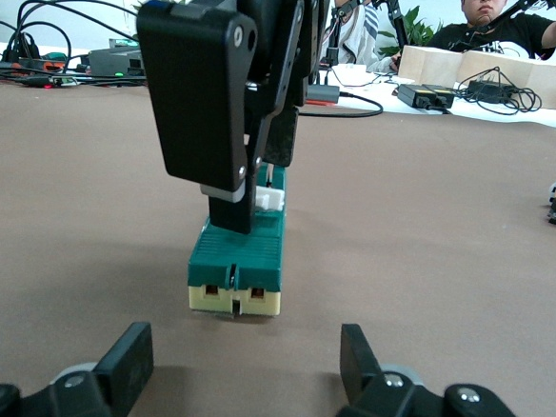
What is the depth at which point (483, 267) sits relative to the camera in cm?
23.0

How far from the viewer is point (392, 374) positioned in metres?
0.111

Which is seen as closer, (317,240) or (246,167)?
(246,167)

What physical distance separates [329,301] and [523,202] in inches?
9.45

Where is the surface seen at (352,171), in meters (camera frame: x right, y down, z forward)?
(0.073, -0.036, 0.363)

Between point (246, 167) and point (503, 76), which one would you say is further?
point (503, 76)

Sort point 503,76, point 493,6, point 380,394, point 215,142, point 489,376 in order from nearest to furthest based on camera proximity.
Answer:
1. point 380,394
2. point 215,142
3. point 489,376
4. point 503,76
5. point 493,6

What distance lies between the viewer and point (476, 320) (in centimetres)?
18.6

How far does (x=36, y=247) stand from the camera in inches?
8.51

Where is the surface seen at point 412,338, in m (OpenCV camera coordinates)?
(0.063, 0.061, 0.172)

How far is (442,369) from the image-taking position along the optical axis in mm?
157

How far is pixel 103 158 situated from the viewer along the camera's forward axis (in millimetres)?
352

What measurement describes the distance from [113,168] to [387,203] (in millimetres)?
242

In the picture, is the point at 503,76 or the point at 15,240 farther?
the point at 503,76

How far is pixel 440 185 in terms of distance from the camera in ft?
1.142

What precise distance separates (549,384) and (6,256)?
0.277 m

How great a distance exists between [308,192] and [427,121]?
36.7 centimetres

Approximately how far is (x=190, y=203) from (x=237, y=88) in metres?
0.172

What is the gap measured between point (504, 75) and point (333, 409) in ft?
3.111

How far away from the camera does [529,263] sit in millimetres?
237

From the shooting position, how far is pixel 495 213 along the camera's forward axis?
300mm

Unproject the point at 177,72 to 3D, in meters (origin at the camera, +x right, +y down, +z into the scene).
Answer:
(-0.032, -0.043, 0.117)

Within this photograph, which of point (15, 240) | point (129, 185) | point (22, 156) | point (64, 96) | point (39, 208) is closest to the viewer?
point (15, 240)
